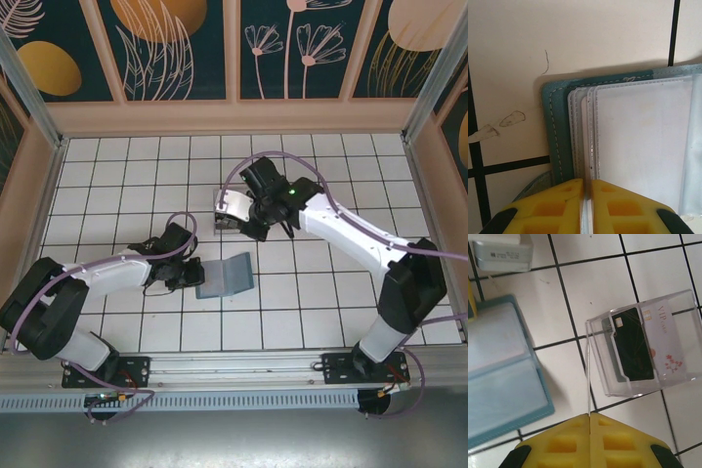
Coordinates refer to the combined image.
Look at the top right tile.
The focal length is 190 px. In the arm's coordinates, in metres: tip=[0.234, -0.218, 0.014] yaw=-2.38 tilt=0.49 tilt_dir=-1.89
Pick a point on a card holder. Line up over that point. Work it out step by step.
Card holder: at (556, 131)
Spot straight below the gripper: (580, 180)
Offset right in the picture ≈ -0.013 m
Offset up in the picture ≈ 0.029 m
Picture right, in the arm's axes = (cos(yaw), sin(yaw)) = (cos(-2.38), sin(-2.38)) = (-0.724, -0.690)
Picture up, in the arm's axes = (-sin(yaw), cos(yaw)) = (0.690, -0.724)
Move = offset right * picture right + offset up * picture up = -0.013 * (-0.724, -0.690) + 0.029 * (0.690, -0.724) = (0.029, -0.012) m
New position = tip + move = (0.234, -0.218) + (0.029, -0.012) = (0.263, -0.230) m
Distance to move = sqrt(0.029^2 + (-0.012)^2) = 0.031 m
Already lined up (within 0.02 m)? 0.031 >= 0.02, so no
